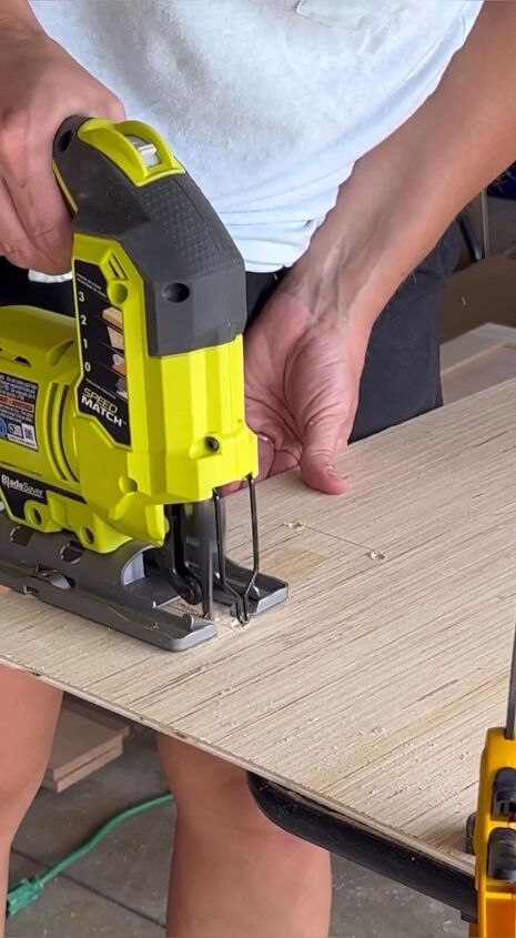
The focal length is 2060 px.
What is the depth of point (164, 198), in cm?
97.1
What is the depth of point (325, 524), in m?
1.11
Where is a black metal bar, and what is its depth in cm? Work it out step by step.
Location: (364, 847)
Edges: (251, 789), (475, 900)
Size in pixels = √((475 − 251)² + (900 − 789)²) = 250 px
Real size ≈ 11.2 cm
Depth = focal length × real size / size in pixels = 2060 × 11.2 / 250 = 92.3 cm
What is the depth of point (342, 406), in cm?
117.4
